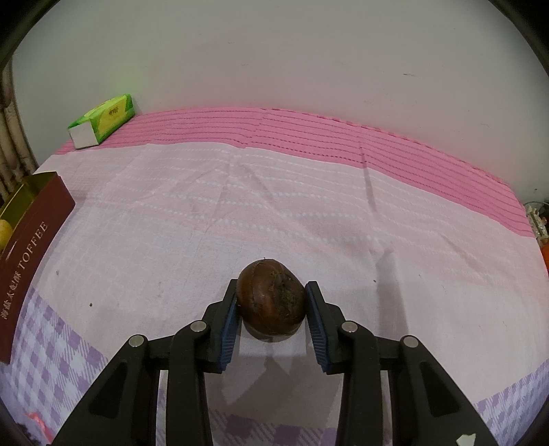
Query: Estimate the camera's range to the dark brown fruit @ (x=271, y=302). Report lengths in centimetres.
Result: 9.4
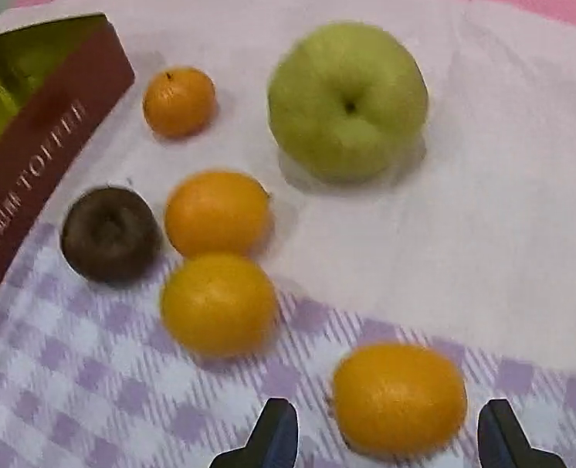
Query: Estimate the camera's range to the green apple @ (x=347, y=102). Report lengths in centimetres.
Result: 17.6
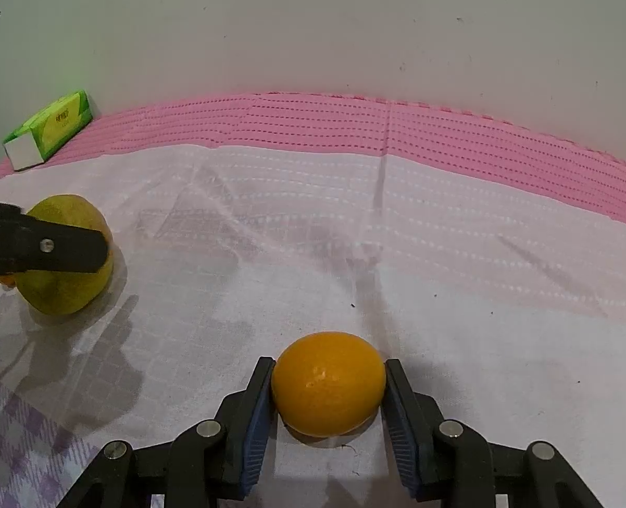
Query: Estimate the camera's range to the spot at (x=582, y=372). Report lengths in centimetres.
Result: 11.0
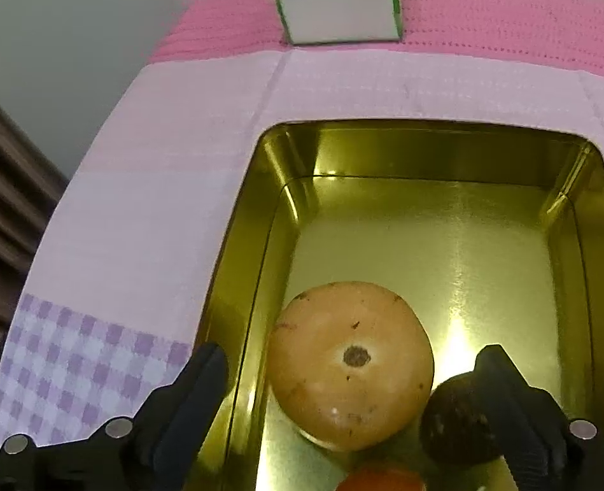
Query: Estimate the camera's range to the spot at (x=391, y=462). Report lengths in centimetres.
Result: 15.3
